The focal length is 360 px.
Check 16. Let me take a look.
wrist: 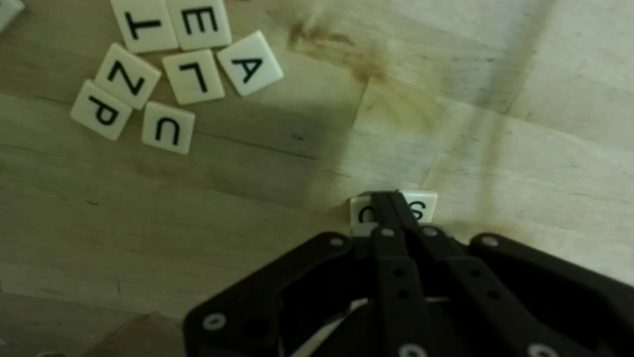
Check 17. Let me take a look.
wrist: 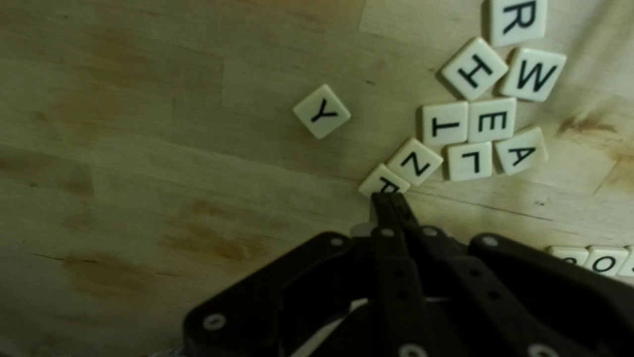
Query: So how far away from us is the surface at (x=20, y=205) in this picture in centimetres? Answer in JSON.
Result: {"estimate_cm": 20.5}
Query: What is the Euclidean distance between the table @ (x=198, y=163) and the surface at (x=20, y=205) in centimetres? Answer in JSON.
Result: {"estimate_cm": 11.3}
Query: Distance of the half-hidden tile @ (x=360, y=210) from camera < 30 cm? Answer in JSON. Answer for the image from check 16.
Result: {"estimate": true}
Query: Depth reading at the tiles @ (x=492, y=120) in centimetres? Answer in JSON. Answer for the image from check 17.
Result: {"estimate_cm": 15.4}
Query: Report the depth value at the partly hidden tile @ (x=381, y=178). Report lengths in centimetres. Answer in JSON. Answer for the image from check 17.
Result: {"estimate_cm": 17.4}
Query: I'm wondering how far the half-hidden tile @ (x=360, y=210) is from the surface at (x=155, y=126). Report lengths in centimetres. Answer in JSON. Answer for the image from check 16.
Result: {"estimate_cm": 9.7}
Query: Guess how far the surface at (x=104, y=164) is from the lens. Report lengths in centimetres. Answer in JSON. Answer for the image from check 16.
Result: {"estimate_cm": 15.9}
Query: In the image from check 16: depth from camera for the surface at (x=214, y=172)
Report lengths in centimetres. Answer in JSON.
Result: {"estimate_cm": 16.3}
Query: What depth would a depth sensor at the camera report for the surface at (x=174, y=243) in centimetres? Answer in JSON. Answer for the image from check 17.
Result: {"estimate_cm": 21.2}
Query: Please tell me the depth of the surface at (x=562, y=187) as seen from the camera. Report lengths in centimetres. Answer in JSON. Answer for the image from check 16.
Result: {"estimate_cm": 17.5}
